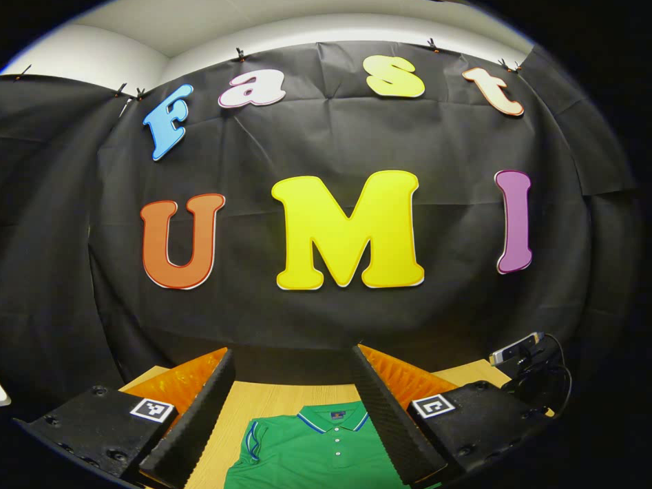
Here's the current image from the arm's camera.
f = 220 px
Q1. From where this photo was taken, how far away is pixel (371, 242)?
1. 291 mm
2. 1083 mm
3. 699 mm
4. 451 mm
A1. 4

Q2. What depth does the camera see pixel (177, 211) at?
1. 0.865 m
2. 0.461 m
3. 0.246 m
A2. 2

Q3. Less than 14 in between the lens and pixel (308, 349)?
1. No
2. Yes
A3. 1

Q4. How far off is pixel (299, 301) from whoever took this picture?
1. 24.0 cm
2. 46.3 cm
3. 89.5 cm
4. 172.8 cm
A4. 2

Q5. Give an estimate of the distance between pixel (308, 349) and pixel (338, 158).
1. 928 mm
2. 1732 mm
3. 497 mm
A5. 3

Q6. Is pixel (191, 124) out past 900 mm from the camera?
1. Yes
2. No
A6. 2

